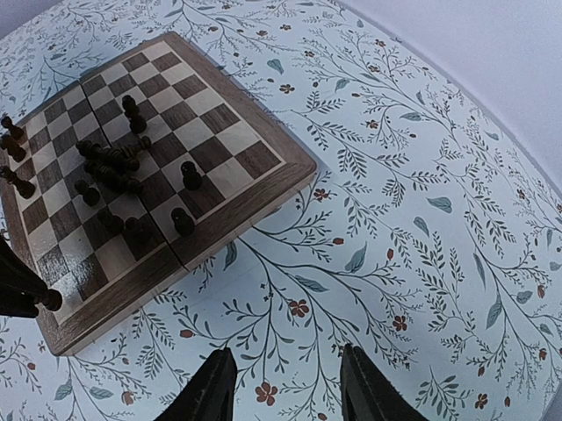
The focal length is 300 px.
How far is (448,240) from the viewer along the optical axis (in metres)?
0.268

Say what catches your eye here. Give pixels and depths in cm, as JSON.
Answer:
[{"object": "board", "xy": [294, 174], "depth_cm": 25.6}]

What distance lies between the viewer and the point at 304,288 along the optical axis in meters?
0.241

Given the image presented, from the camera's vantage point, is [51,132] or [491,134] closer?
[51,132]

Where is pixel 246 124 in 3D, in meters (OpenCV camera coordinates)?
(-0.034, -0.079, 0.275)

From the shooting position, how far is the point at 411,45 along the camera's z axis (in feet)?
1.375

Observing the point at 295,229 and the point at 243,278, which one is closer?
the point at 243,278

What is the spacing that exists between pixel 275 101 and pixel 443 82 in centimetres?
26.0

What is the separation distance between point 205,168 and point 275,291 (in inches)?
4.72

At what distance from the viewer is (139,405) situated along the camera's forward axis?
188 millimetres

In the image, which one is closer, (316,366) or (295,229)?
(316,366)

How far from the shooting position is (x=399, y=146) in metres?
0.311

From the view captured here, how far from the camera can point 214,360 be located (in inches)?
3.30

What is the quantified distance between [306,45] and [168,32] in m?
0.192

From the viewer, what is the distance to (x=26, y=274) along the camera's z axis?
140mm

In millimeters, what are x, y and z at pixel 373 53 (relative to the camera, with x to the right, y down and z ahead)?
(132, -223, 381)

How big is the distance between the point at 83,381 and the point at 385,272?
0.939 feet

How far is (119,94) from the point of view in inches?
11.22
